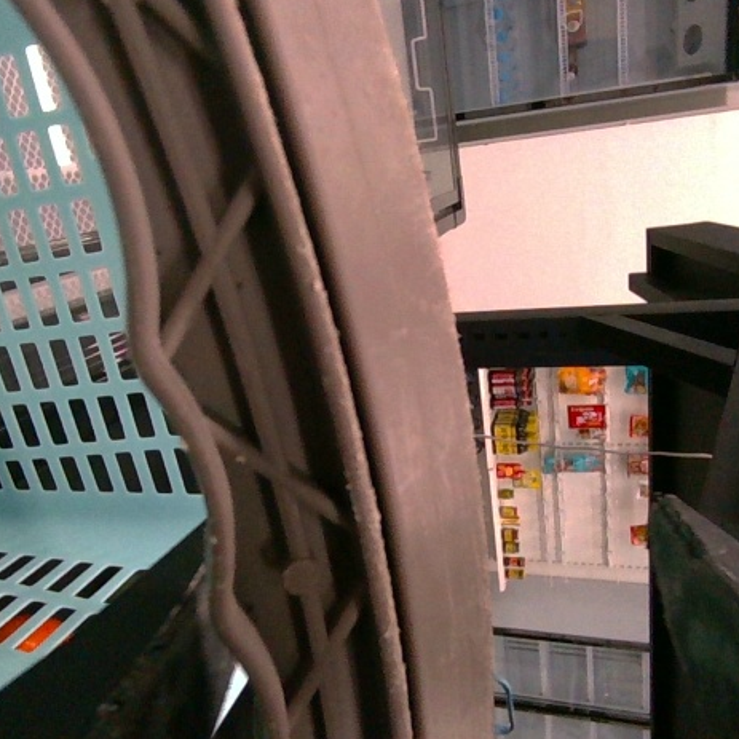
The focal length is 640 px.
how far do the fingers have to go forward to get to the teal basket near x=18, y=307 Still 180 millimeters.
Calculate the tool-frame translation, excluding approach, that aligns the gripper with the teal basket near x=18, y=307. Go 177 millimeters to the left and 43 millimeters down.
